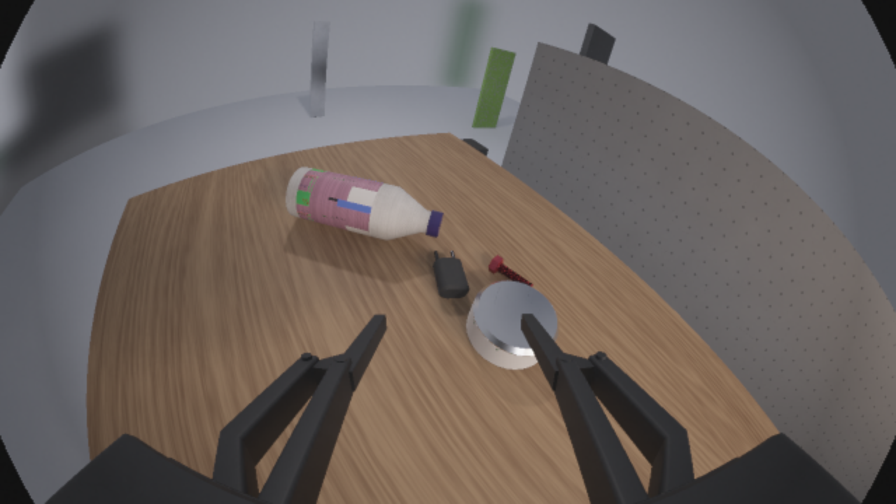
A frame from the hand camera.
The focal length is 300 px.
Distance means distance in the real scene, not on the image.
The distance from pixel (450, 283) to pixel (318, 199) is 6.8 inches.
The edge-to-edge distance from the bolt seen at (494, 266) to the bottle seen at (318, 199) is 2.6 inches.
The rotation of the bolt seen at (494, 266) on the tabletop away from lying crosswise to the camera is 39°.
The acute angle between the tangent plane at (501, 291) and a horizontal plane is 0°.
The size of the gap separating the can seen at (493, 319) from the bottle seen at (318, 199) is 3.3 inches.
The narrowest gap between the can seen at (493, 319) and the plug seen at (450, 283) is 0.5 inches.
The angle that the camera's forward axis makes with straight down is 49°.
